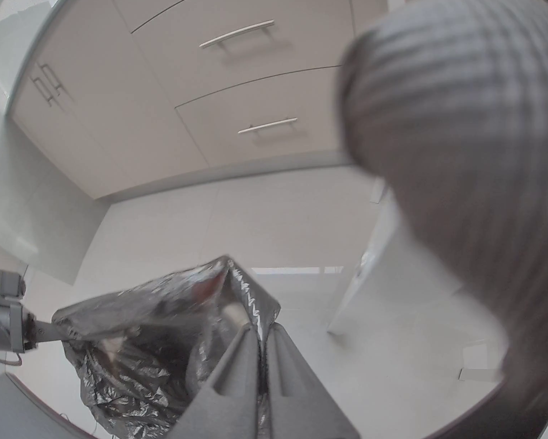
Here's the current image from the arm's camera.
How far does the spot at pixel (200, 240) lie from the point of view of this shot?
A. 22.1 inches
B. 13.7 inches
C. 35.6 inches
A
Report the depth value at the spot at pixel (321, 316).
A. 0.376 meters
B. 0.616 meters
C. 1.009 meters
A
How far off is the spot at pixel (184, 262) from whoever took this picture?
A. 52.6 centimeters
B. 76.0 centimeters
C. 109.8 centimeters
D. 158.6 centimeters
A
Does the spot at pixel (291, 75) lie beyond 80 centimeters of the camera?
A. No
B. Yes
A
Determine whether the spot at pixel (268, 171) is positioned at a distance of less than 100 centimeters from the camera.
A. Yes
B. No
A
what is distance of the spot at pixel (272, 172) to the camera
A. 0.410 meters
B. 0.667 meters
B
